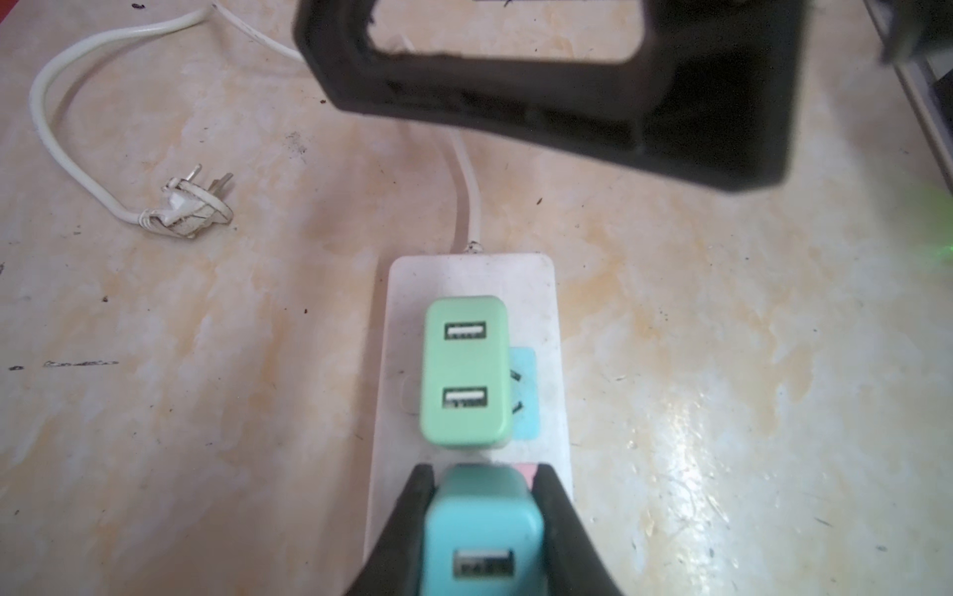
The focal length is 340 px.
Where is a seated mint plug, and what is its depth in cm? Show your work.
Location: (464, 371)
Edge pixels: (422, 372), (510, 371)
Span in pixels = √((510 − 422)² + (372 − 371)²) = 88 px
Physical span ≈ 2.6 cm
Depth = focal length × physical span / span in pixels = 340 × 2.6 / 88 = 10.0 cm
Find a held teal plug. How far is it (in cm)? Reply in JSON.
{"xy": [483, 531], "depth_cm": 7.0}
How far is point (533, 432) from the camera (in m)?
0.130
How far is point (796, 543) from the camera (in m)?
0.140
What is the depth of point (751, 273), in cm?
18.1
